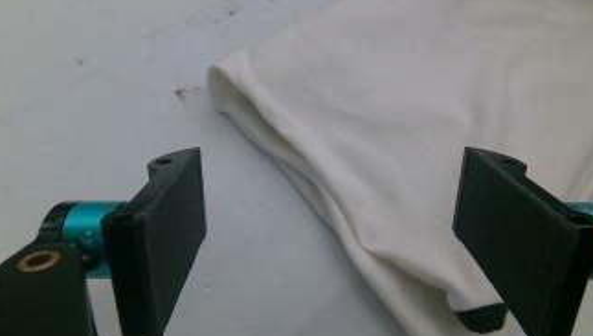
Work out how far the spot at [46, 158] is from the camera's viewpoint. That's 17.6 centimeters.
Tell which is farther away: the spot at [318, 217] or the spot at [302, 112]. Probably the spot at [302, 112].
the spot at [590, 230] further than 9.8 centimeters from cam
Return a boolean. false
I'd like to know the distance between the spot at [302, 112] and the spot at [318, 217]. Estimated: 6.1 centimeters.
What distance is there between the spot at [535, 158] and the spot at [46, 158]? About 24.6 centimeters, straight-line.
